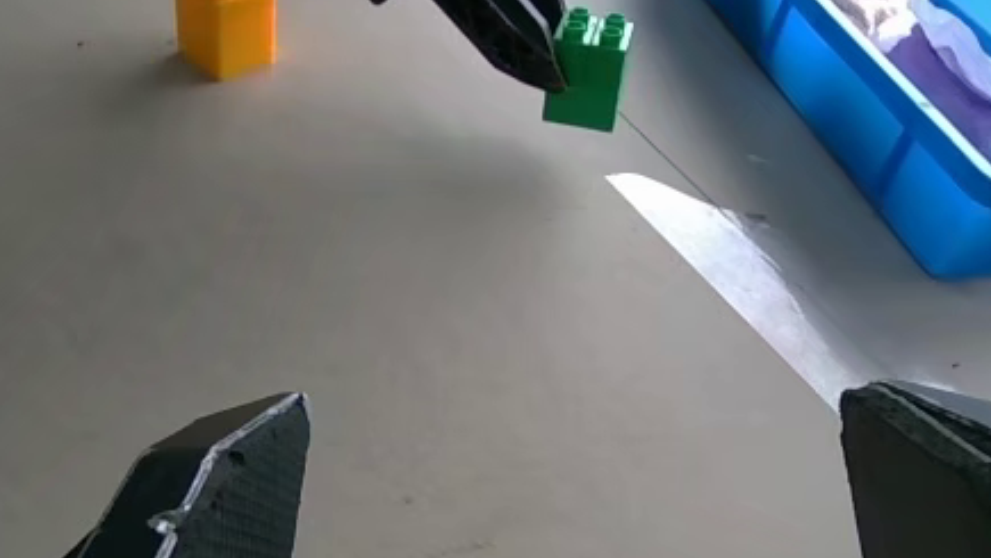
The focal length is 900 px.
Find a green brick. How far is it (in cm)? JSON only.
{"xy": [593, 46], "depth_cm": 35.8}
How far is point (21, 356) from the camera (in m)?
0.258
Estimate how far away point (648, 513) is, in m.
0.264
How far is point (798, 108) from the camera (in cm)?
45.1
